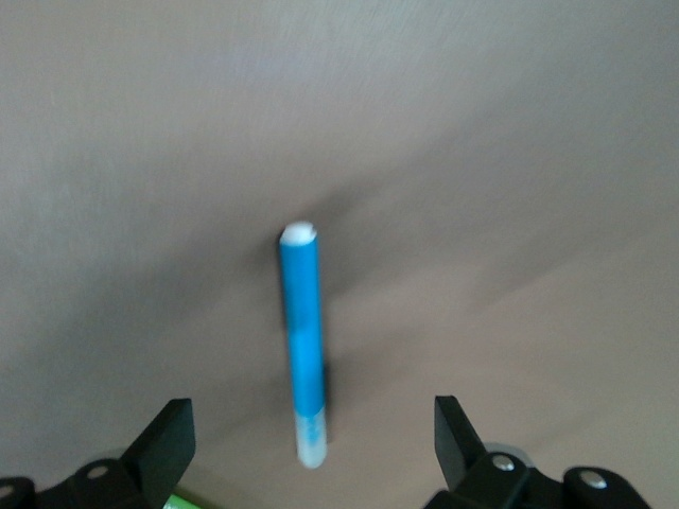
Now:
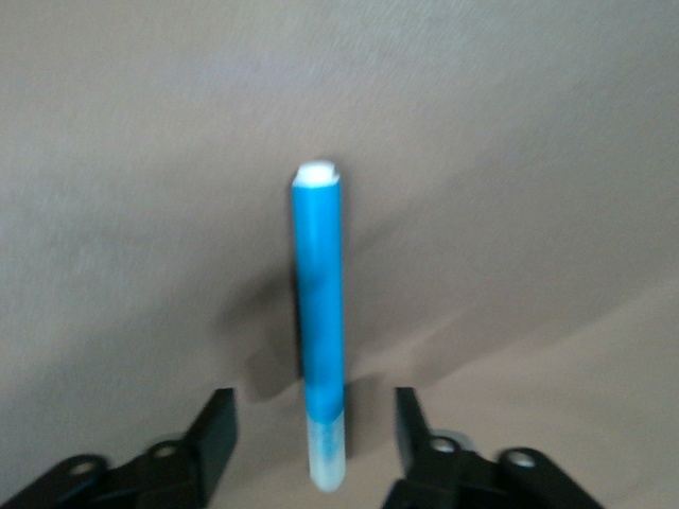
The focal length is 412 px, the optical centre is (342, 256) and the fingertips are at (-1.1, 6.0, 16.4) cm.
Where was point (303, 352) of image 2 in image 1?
[291, 364]
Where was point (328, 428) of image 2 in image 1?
[311, 420]
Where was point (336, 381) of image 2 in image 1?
[318, 386]
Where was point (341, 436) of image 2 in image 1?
[322, 423]
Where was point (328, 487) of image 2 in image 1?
[313, 464]
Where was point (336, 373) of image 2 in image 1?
[318, 381]
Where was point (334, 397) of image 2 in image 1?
[316, 398]
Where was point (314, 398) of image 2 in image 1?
[300, 398]
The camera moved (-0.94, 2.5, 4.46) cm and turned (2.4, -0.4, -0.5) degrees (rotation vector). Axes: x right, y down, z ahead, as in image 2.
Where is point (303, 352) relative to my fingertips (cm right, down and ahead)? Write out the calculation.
Same point in image 1: (291, 364)
Lens distortion: small
With the camera's turn undone = (291, 364) rotated by (-2.4, 0.4, 0.5) degrees = (292, 382)
Disparity in y = 382 - 352 = 30 px
Pixels from centre = 382 - 256 = 126 px
Depth = (focal length * move down - pixels from centre * move ahead) / disparity = (412 * 2.5 - 126 * 4.46) / 30 = (1030 - 561.96) / 30 = 468.04 / 30 = 15.6 cm
Right of the camera = (x - centre x) * depth / focal length = (303 - 342) * 15.6 / 412 = -1.5 cm
Down from the camera = (y - centre y) * depth / focal length = (352 - 256) * 15.6 / 412 = 3.6 cm
From the fingertips = (right, down, depth) - fingertips = (-1.5, 3.6, 15.6) - (-1.1, 6.0, 16.4) = (-0.4, -2.4, -0.8) cm
Between the fingers? no
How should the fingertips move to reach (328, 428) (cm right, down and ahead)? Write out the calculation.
Same point in image 1: (311, 420)
Lens distortion: small
With the camera's turn undone = (311, 420) rotated by (-2.4, 0.4, 0.5) degrees = (312, 440)
Disparity in x = 312 - 328 = -16 px
Pixels from centre = 312 - 342 = -30 px
Depth = (focal length * move right - pixels from centre * move ahead) / disparity = (412 * (-0.94) - (-30) * 4.46) / (-16) = (-387.28 - (-133.8)) / (-16) = -253.48 / (-16) = 15.8 cm
Right of the camera = (x - centre x) * depth / focal length = (328 - 342) * 15.8 / 412 = -0.5 cm
Down from the camera = (y - centre y) * depth / focal length = (428 - 256) * 15.8 / 412 = 6.6 cm
From the fingertips = (right, down, depth) - fingertips = (-0.5, 6.6, 15.8) - (-1.1, 6.0, 16.4) = (0.6, 0.6, -0.6) cm
Between the fingers? yes
